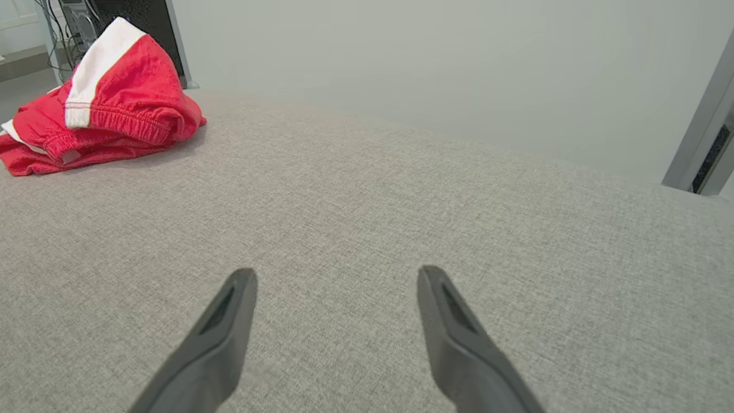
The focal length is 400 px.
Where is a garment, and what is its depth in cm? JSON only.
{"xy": [101, 102], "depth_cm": 30.1}
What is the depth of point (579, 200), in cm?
24.9
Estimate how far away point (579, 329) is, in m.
0.164
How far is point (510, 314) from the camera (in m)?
0.172
